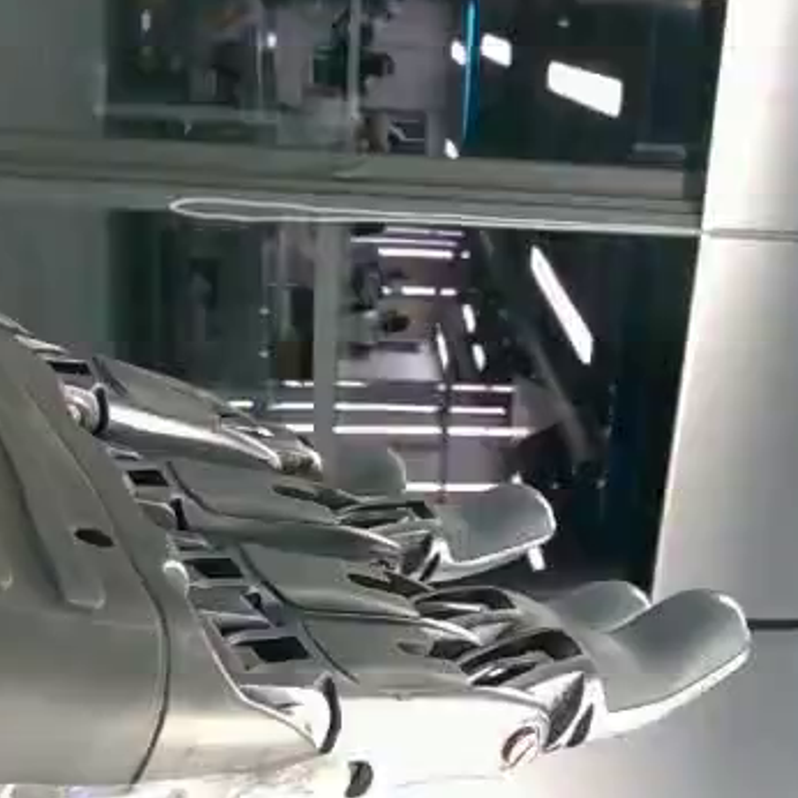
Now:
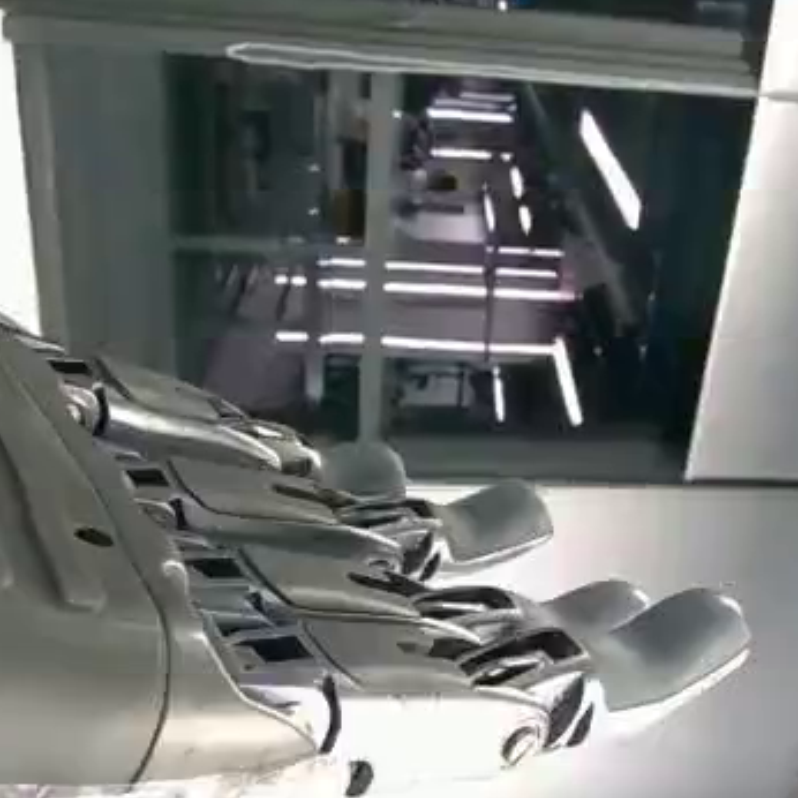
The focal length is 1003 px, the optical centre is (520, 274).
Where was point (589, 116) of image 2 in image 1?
[538, 252]
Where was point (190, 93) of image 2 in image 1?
[136, 244]
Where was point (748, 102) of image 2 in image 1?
[691, 239]
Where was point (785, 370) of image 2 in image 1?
[744, 504]
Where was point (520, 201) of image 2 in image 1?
[473, 338]
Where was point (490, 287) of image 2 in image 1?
[443, 425]
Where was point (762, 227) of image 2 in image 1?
[712, 360]
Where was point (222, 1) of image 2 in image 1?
[168, 153]
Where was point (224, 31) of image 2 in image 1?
[170, 184]
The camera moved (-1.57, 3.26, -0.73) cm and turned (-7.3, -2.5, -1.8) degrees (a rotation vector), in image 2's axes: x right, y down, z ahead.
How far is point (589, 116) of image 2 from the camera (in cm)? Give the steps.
In image 1: (538, 252)
Lens distortion: small
Without the rotation = (538, 252) rotated by (7.3, 2.5, 1.8) degrees = (585, 124)
Parallax in y = 124 − 116 = 8 px, too small to triangulate
Depth by eye ≈ 284.4 cm
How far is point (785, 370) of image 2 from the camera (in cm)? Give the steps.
In image 1: (744, 504)
Lens distortion: small
Without the rotation = (744, 504) rotated by (7.3, 2.5, 1.8) degrees = (780, 382)
Parallax in y = 382 − 370 = 12 px
Pixels from centre = 382 − 274 = 108 px
Depth = (focal length × move down − pixels from centre × move ahead) / parallax = (1003 × 3.26 − 108 × (-0.73)) / 12 = (3269.78 − (-78.84)) / 12 = 3348.62 / 12 = 279.1 cm
